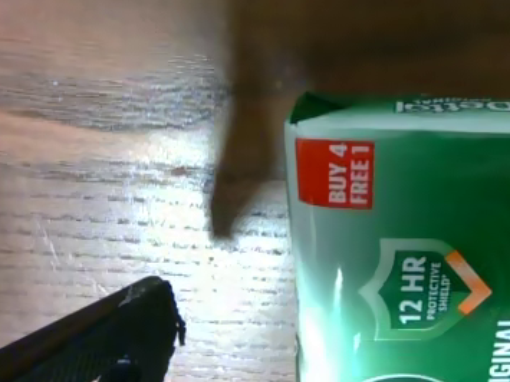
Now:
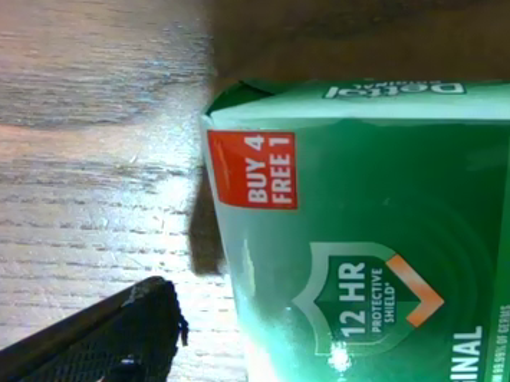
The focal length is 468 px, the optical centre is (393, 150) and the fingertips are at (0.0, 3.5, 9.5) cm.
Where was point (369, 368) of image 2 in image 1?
[421, 352]
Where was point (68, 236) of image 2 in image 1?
[124, 231]
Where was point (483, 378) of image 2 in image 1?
out of view
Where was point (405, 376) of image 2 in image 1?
[452, 360]
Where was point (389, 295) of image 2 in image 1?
[444, 286]
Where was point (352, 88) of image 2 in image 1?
[413, 103]
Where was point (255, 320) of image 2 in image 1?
[319, 309]
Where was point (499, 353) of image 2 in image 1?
out of view
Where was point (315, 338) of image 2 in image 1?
[376, 324]
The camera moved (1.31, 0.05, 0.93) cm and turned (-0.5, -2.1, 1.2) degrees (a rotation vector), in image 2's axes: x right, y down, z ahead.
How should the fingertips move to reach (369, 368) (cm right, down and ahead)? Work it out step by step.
Match in image 1: (421, 352)
Lens distortion: small
Corrected for the turn = (421, 352) rotated by (0.5, 2.1, -1.2) degrees = (442, 347)
Disparity in x = 442 − 369 = 73 px
Pixels from centre = 442 − 393 = 49 px
Depth = (focal length × move right − pixels from centre × move ahead) / disparity = (468 × 1.31 − 49 × 0.93) / 73 = (613.08 − 45.57) / 73 = 567.51 / 73 = 7.8 cm
Right of the camera = (x − centre x) × depth / focal length = (369 − 393) × 7.8 / 468 = -0.4 cm
Down from the camera = (y − centre y) × depth / focal length = (368 − 150) × 7.8 / 468 = 3.6 cm
Offset = (right, down, depth) − fingertips = (-0.4, 3.6, 7.8) − (0.0, 3.5, 9.5) = (-0.4, 0.1, -1.7) cm
If I closed now, would that point be between the fingertips? yes
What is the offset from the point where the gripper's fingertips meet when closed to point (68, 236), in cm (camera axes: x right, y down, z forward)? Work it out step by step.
Match in image 1: (124, 231)
Lens distortion: small
Corrected for the turn = (124, 231) rotated by (0.5, 2.1, -1.2) degrees = (148, 231)
Disparity in x = 148 − 68 = 80 px
Pixels from centre = 148 − 393 = -245 px
Depth = (focal length × move right − pixels from centre × move ahead) / disparity = (468 × 1.31 − (-245) × 0.93) / 80 = (613.08 − (-227.85)) / 80 = 840.93 / 80 = 10.5 cm
Right of the camera = (x − centre x) × depth / focal length = (68 − 393) × 10.5 / 468 = -7.3 cm
Down from the camera = (y − centre y) × depth / focal length = (236 − 150) × 10.5 / 468 = 1.9 cm
Offset = (right, down, depth) − fingertips = (-7.3, 1.9, 10.5) − (0.0, 3.5, 9.5) = (-7.3, -1.6, 1.0) cm
If I closed now, would that point be between the fingertips? no
